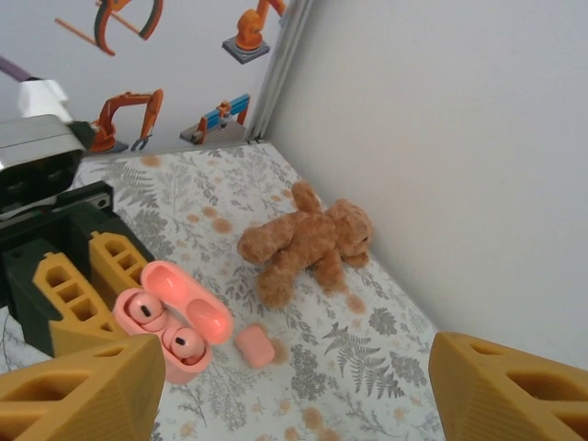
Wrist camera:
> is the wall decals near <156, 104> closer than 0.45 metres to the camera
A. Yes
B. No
B.
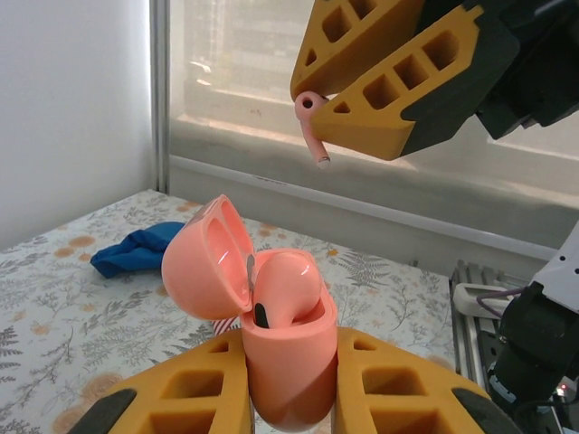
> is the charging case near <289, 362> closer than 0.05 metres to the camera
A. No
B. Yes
A.
